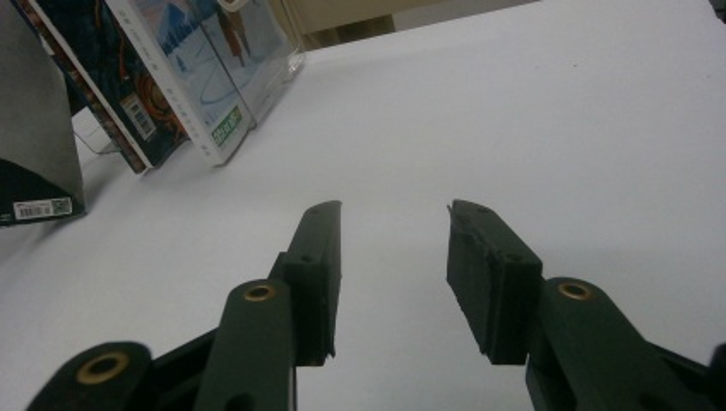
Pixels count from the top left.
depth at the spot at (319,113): 13.4 inches.
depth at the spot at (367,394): 6.1 inches.
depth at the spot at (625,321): 2.4 inches.
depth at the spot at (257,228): 9.9 inches.
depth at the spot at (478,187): 8.6 inches.
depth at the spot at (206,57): 11.7 inches.
